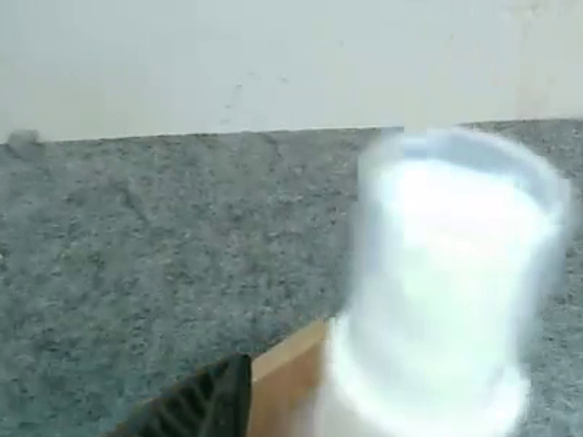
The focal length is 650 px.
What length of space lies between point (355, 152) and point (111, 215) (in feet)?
0.330

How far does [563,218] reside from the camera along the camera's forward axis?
0.815 feet

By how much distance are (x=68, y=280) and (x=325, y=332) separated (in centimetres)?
9.9

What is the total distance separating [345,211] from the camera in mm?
249

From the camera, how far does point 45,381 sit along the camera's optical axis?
0.655ft

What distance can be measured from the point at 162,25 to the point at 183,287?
0.300ft

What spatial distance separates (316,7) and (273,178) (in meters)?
0.065

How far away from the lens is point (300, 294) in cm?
22.4

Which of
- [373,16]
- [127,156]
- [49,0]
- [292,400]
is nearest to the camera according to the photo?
[292,400]

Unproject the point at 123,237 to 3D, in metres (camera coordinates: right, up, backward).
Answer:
(-0.060, -0.007, -0.235)

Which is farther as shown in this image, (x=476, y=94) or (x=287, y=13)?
(x=476, y=94)

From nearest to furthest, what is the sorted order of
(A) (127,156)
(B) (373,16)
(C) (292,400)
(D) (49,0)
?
(C) (292,400) → (D) (49,0) → (B) (373,16) → (A) (127,156)

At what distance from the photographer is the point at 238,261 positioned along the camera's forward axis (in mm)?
232

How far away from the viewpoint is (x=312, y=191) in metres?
0.254

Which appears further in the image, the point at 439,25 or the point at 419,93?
the point at 419,93

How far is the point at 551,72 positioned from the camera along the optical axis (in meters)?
0.270

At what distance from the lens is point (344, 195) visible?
0.834 ft

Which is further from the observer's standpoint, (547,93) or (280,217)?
(547,93)

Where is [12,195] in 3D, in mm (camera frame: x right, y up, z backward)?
(-103, 8, -244)

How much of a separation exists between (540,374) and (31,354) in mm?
163

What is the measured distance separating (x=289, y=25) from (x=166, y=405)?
166mm

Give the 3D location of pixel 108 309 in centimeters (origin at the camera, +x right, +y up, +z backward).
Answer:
(-6.1, -3.0, -21.6)

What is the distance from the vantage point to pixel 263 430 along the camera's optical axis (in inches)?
7.24
